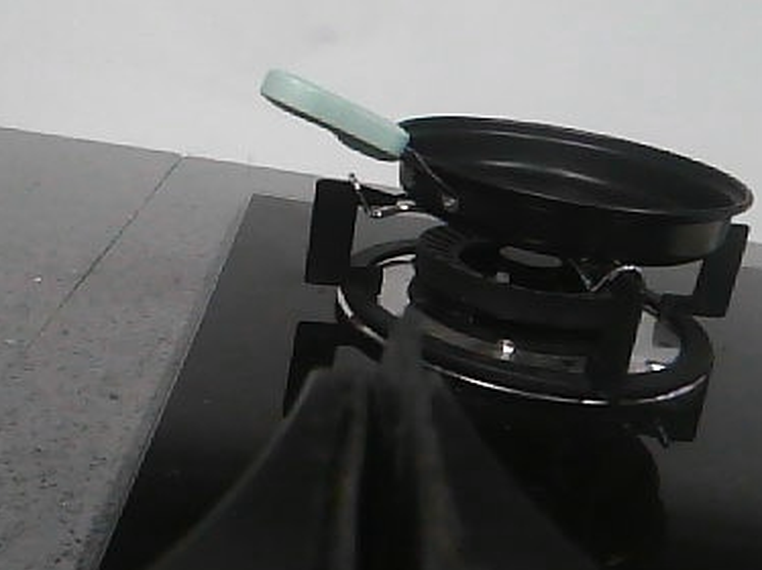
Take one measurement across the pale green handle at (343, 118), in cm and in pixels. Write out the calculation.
True size ≈ 6.3 cm
Edges: (265, 76), (403, 151)
Size in pixels = √((403 - 265)² + (151 - 76)²) = 157 px
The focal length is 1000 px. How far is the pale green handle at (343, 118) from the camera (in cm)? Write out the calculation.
Distance = focal length · true size / size in pixels = 1000 · 6.3 / 157 = 40.1 cm
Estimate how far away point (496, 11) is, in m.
0.715
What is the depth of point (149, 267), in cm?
50.0
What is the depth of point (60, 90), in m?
0.722
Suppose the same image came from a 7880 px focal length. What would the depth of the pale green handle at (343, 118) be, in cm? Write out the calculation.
Distance = focal length · true size / size in pixels = 7880 · 6.3 / 157 = 316.2 cm
